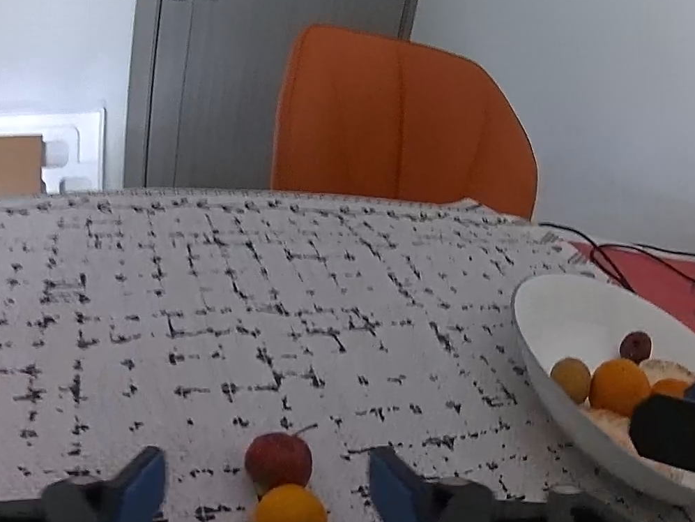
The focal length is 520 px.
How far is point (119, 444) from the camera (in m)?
0.197
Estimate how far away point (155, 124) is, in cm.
150.5
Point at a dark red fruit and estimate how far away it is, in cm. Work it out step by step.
Position in the image: (277, 458)
Edge pixels: (245, 461), (311, 461)
Size in the image = 311 - 245 = 66 px
Actual size ~ 2.5 cm
Depth = focal length * actual size / size in the image = 520 * 2.5 / 66 = 19.7 cm
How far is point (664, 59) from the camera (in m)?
0.684
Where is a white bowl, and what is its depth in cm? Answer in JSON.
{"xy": [579, 317], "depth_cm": 31.5}
